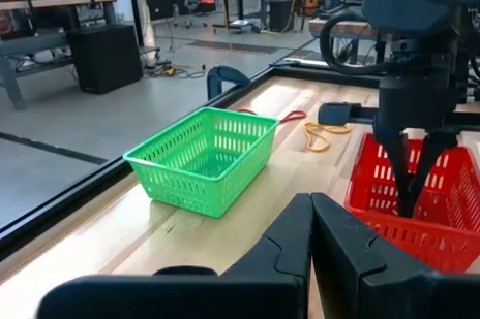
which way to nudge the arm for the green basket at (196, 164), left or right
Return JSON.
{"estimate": "left"}
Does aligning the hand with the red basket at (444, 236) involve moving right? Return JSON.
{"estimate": true}
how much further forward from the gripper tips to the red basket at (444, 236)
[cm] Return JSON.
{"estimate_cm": 11.4}
